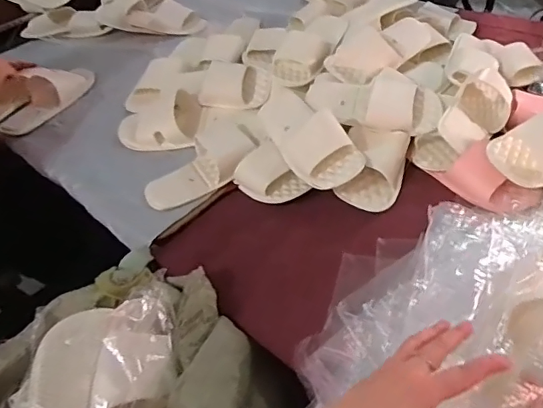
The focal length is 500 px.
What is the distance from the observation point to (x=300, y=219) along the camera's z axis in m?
0.79

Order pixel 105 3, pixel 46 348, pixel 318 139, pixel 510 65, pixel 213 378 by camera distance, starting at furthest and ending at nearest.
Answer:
1. pixel 105 3
2. pixel 510 65
3. pixel 318 139
4. pixel 46 348
5. pixel 213 378

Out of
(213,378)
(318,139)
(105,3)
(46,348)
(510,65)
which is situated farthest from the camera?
(105,3)

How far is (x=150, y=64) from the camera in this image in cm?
119.6

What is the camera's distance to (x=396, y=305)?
58.6 centimetres

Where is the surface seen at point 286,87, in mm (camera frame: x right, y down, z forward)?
(33, -227, 947)

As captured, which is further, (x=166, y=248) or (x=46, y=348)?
(x=166, y=248)

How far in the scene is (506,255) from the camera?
58.4cm

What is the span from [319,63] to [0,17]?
3.113 feet

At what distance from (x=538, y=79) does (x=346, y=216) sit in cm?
52.1

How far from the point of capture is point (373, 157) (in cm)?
77.4

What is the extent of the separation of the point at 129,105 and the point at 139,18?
15.76 inches

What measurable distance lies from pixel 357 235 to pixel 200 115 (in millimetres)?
441

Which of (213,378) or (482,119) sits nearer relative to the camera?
(213,378)

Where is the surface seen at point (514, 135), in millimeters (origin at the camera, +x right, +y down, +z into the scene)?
(382, -107, 724)

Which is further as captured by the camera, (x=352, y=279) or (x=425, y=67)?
(x=425, y=67)

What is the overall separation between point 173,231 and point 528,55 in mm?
776

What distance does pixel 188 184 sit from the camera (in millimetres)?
884

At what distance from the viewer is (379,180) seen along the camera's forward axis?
78.6 cm

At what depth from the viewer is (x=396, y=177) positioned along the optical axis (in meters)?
0.78

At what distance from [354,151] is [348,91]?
0.486ft

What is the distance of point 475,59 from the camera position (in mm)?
922

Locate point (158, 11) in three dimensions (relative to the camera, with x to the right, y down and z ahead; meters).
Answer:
(-0.305, -0.537, 1.396)
